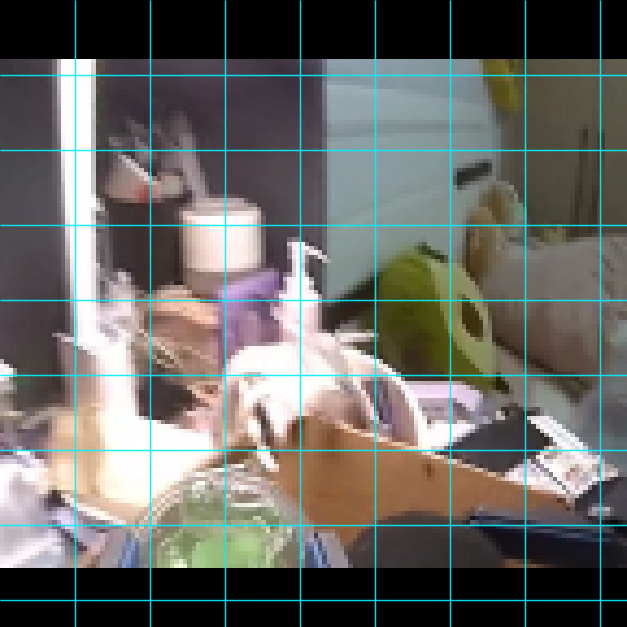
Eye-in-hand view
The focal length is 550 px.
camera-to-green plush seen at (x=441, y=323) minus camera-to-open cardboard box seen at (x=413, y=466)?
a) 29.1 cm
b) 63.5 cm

b

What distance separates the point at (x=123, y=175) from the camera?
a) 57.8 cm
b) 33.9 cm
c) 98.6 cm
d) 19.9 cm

a

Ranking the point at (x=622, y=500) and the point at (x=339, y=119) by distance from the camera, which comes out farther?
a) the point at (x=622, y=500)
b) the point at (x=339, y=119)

b

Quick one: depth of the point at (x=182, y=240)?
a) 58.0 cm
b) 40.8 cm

a

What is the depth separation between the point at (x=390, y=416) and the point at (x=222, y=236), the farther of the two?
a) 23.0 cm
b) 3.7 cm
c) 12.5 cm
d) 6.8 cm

a

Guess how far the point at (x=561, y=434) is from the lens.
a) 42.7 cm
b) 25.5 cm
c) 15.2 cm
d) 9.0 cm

a

